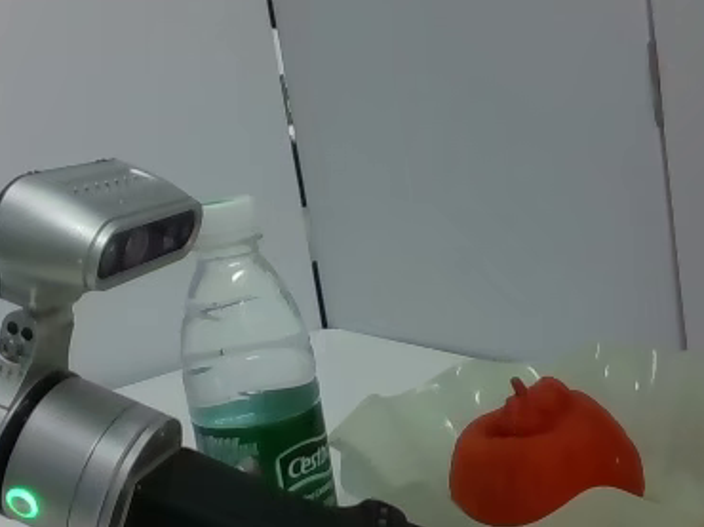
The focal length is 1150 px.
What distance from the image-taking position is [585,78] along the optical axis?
2.271 ft

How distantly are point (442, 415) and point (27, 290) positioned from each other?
10.91 inches

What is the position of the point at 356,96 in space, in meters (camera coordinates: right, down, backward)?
(0.004, -0.130, -0.899)

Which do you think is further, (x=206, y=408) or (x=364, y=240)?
(x=364, y=240)

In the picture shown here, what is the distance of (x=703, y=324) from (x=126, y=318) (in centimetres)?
47.6

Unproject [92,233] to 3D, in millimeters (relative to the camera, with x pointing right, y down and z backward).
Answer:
(-84, -10, -370)

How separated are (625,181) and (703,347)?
0.106m

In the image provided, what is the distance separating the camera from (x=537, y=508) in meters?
0.496

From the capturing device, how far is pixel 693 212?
0.649 metres

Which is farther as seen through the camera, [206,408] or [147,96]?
[147,96]

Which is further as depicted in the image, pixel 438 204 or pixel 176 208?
pixel 438 204

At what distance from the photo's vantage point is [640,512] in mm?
429

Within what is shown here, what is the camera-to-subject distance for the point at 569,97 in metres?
0.707

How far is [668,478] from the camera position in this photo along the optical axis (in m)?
0.556

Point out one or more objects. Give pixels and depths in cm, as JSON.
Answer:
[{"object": "bottle", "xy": [250, 354], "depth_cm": 49.4}]

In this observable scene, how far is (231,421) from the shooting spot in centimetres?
49.5

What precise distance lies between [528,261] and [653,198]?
0.125 m

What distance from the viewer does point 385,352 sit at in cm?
90.4
